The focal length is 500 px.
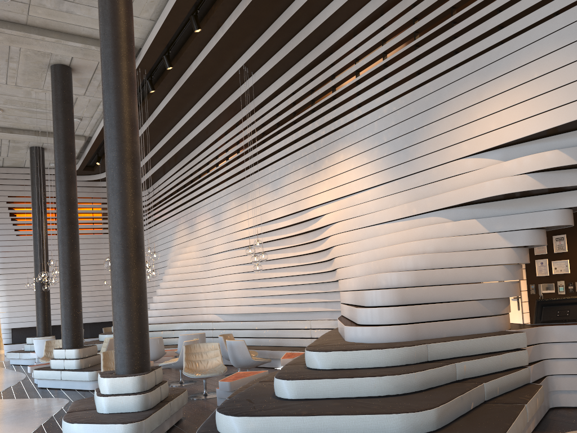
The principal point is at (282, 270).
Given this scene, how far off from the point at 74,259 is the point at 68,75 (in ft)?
11.4

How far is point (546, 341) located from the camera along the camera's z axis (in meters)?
5.50

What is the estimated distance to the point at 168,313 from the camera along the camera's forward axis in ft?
41.9

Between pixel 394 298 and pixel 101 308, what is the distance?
14.1 meters

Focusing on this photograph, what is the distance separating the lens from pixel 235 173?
35.7 feet

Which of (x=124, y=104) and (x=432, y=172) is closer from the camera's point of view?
(x=124, y=104)

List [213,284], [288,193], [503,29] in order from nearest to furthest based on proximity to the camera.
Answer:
[503,29] → [288,193] → [213,284]

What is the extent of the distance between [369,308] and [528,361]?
1.84m

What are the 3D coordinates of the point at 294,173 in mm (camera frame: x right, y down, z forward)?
(216, -1707, 8755)

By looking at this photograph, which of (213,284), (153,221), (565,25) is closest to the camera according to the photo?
(565,25)

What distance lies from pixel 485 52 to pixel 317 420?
174 inches

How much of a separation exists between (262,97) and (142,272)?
18.3 ft

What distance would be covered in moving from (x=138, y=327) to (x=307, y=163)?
173 inches

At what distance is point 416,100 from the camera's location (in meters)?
6.27

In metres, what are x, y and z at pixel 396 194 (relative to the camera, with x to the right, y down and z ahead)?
(1.52, -1.01, 6.62)

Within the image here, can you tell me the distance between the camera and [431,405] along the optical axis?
3.74 meters

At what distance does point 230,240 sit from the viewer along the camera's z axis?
36.5 ft

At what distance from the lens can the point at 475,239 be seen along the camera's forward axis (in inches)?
217

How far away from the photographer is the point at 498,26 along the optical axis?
529 cm

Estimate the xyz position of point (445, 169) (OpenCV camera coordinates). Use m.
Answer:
(1.94, -1.19, 5.90)

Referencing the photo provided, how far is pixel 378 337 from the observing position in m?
4.90

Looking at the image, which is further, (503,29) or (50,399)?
(50,399)

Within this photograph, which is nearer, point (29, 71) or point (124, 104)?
point (124, 104)
